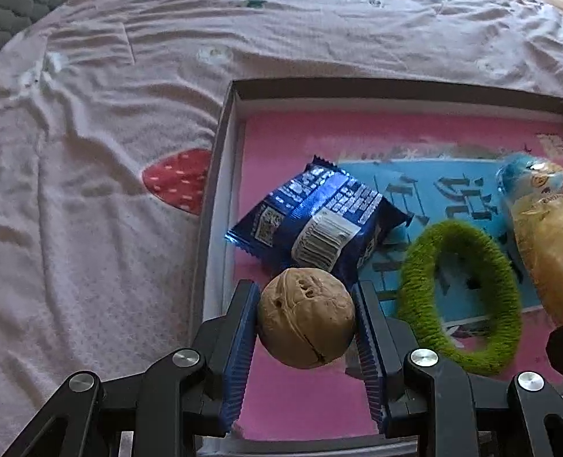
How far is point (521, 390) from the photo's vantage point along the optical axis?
62 mm

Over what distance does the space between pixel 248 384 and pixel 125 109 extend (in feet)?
0.76

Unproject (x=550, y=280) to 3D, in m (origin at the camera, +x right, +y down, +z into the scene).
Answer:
(0.093, 0.021, 0.098)

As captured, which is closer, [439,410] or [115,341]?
[439,410]

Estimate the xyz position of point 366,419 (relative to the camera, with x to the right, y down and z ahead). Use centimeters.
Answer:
(3.6, 8.6, 13.9)

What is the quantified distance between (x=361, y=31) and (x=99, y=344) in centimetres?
35.6

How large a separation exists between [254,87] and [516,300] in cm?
21.3

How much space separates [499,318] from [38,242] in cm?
27.0

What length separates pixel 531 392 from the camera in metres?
0.06

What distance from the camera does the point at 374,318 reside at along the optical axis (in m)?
0.10

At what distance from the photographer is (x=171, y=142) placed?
0.24 meters

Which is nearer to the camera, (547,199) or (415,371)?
(415,371)

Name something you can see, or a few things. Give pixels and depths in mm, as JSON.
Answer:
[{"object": "walnut", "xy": [306, 317], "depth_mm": 103}, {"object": "bed", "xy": [84, 127], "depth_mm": 254}, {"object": "shallow tray", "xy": [430, 89], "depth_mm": 237}]

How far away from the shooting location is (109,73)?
0.986ft

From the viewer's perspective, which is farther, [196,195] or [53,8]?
[53,8]

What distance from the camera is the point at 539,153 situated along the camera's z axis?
227 mm

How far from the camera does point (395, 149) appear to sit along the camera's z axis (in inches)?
9.06

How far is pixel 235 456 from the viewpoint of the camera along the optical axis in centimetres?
10.9
